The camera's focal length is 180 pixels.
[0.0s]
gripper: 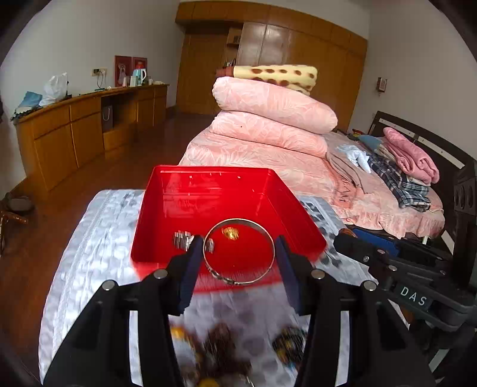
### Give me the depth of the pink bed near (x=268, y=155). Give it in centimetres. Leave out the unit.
81.9

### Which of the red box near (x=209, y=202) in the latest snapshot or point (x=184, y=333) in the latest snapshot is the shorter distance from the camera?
point (x=184, y=333) in the latest snapshot

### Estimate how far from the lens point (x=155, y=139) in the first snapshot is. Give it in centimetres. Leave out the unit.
195.7

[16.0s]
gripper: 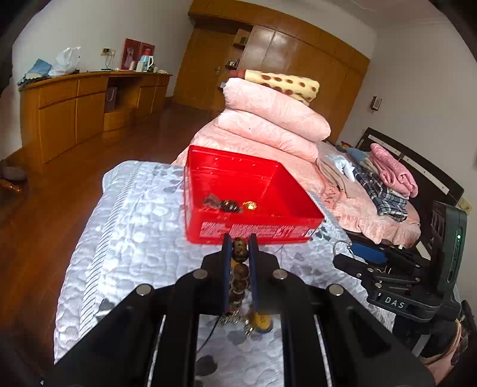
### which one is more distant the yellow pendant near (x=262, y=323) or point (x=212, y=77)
point (x=212, y=77)

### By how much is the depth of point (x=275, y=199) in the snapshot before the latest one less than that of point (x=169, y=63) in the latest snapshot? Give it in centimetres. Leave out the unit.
228.8

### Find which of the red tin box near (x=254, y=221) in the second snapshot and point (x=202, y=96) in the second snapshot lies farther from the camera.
point (x=202, y=96) in the second snapshot

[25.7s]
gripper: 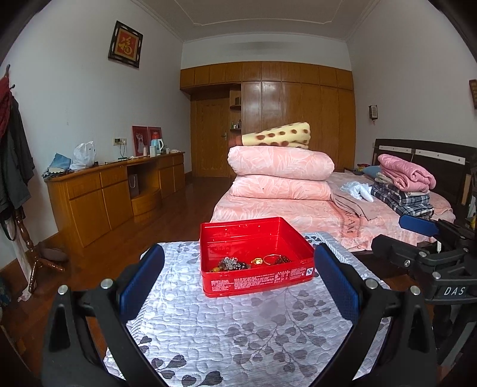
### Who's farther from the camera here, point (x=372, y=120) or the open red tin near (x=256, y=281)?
point (x=372, y=120)

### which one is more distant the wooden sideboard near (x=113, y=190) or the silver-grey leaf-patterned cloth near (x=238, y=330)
wooden sideboard

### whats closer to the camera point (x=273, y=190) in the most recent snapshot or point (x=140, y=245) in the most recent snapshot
point (x=273, y=190) in the most recent snapshot

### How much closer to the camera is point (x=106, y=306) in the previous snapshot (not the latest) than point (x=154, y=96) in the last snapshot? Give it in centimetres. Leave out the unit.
245.1

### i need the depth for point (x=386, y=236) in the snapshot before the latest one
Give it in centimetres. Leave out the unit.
101.2

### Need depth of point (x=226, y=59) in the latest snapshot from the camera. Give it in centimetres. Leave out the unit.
306.8

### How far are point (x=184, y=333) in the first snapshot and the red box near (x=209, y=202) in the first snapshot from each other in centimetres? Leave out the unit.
25.7

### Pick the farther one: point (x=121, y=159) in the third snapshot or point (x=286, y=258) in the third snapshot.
point (x=121, y=159) in the third snapshot

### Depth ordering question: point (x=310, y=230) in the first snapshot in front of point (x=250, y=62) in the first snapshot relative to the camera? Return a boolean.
True

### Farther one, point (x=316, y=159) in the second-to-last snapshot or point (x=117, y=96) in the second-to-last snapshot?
point (x=117, y=96) in the second-to-last snapshot

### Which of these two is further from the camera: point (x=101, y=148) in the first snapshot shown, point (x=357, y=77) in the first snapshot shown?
point (x=357, y=77) in the first snapshot shown

